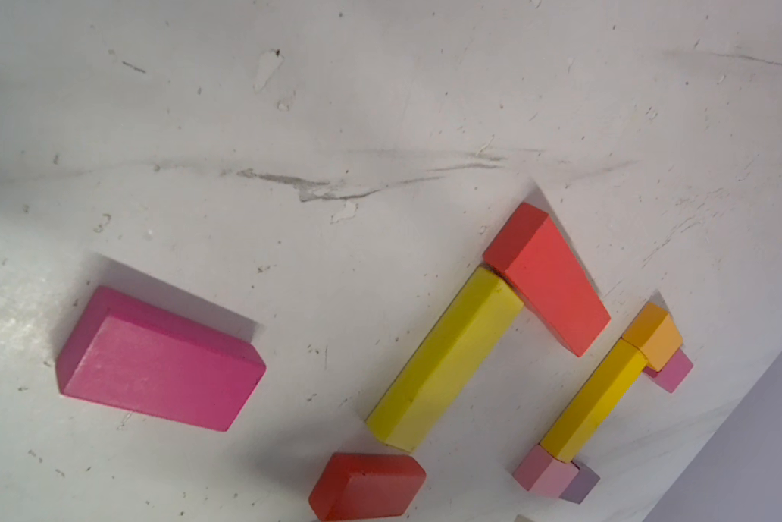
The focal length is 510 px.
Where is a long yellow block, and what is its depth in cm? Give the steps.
Location: (442, 358)
Edge pixels: (384, 443), (504, 281)
Apparent size = sqrt((504 - 384)**2 + (443 - 281)**2) = 202 px
True size ~ 8.8 cm
Distance from the camera = focal length * true size / apparent size = 510 * 8.8 / 202 = 22.2 cm
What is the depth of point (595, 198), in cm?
26.0
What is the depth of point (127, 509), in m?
0.197
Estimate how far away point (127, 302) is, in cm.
15.2
